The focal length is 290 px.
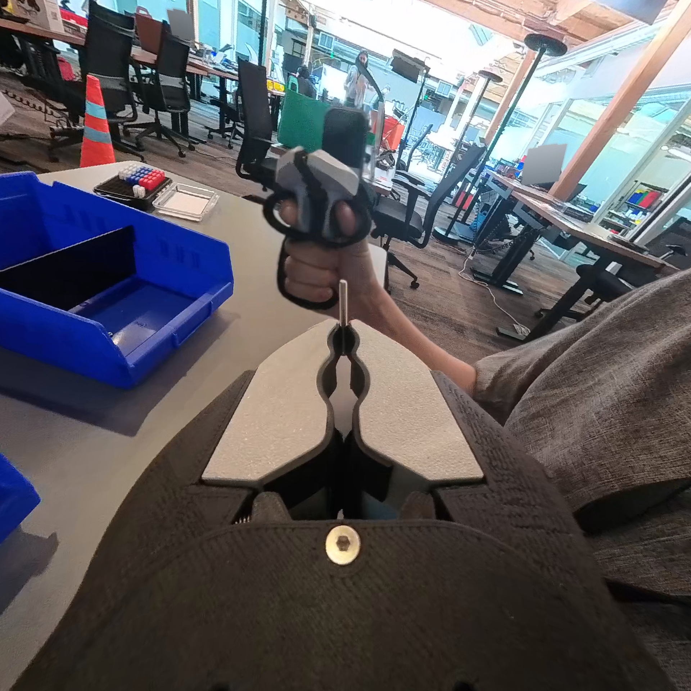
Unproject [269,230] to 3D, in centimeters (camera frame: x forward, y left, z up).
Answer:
(73.0, 19.1, 29.0)

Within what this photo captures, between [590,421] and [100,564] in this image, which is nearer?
[100,564]

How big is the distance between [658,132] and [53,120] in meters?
7.26

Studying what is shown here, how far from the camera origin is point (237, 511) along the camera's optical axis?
5.8 centimetres

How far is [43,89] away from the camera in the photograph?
2085mm

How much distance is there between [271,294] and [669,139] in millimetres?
6205

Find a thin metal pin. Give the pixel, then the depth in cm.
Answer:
(342, 301), 14.9 cm

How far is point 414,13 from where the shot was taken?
497.4cm

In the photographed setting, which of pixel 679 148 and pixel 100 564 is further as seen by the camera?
pixel 679 148

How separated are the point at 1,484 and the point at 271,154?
10.811 ft

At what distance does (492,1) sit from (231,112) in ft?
15.55

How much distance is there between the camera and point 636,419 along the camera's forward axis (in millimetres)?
197

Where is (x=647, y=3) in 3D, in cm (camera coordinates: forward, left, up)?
(271.4, -282.5, 320.2)

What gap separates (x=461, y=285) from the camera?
2.84 m

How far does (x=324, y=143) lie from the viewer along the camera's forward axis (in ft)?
0.97

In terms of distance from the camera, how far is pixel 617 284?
229.2 cm

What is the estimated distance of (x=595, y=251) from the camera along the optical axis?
5.918 feet

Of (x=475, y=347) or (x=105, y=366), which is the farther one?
(x=475, y=347)
